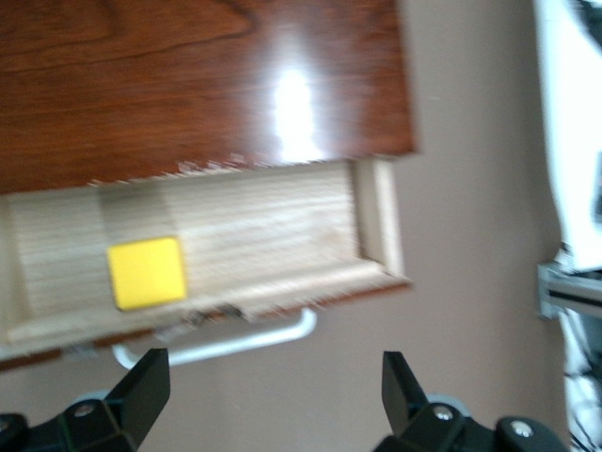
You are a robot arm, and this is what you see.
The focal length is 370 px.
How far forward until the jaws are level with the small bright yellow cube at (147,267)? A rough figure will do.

14 centimetres

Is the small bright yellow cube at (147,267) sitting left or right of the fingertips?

left

